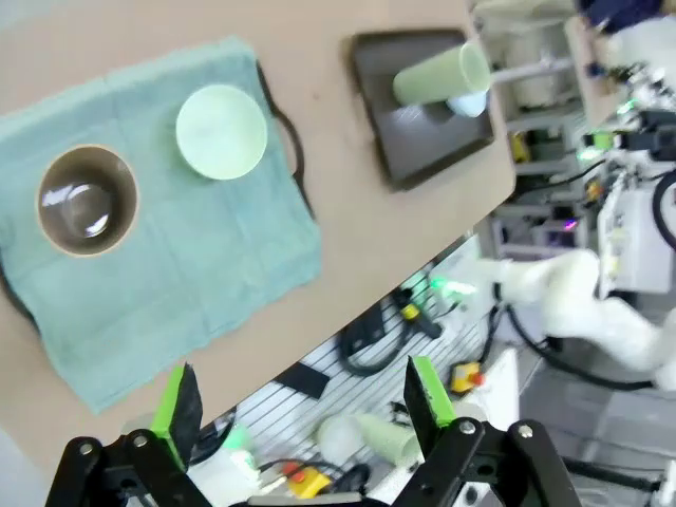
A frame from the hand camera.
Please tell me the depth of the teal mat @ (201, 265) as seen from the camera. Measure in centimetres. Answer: 46.5 centimetres
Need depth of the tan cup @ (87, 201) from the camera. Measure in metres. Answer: 0.376 metres
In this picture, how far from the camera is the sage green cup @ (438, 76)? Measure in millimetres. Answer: 556 millimetres
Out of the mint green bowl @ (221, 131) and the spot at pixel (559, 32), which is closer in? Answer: the mint green bowl @ (221, 131)
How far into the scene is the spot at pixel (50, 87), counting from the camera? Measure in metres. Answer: 0.332 metres
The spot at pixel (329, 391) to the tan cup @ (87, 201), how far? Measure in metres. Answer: 0.623 metres
